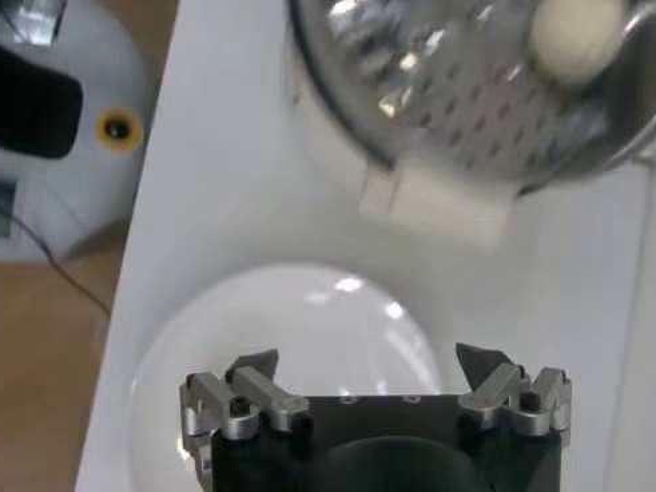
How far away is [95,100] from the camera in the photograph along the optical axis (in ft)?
2.96

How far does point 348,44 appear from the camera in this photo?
1.058 ft

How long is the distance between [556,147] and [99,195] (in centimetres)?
87.2

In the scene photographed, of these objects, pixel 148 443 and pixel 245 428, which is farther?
pixel 148 443

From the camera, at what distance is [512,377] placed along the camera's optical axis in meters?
0.17

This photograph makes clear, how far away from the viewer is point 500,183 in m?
0.29

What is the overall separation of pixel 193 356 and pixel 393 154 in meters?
0.27

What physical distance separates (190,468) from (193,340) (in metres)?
0.12

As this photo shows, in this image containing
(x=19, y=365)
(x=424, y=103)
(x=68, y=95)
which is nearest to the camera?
(x=424, y=103)

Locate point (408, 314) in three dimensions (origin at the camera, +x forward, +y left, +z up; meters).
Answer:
(0.457, -0.084, -0.072)

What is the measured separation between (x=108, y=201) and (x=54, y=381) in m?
0.52

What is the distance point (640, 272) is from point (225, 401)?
1.866 feet

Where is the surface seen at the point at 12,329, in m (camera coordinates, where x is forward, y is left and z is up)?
(1.106, 0.772, -0.205)

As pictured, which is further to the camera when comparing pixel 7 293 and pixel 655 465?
pixel 7 293

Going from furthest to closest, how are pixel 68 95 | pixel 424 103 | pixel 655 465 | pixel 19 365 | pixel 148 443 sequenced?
1. pixel 19 365
2. pixel 68 95
3. pixel 655 465
4. pixel 148 443
5. pixel 424 103

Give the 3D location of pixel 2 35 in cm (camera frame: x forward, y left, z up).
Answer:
(89.5, 63.7, 41.1)

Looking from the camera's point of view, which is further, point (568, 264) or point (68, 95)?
point (68, 95)

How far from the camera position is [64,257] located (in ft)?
3.19

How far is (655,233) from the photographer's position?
525 mm

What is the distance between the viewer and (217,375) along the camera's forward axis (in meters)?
0.43

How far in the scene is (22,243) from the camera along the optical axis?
91.7cm

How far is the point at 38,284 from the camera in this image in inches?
44.01

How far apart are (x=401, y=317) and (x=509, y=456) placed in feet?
1.05
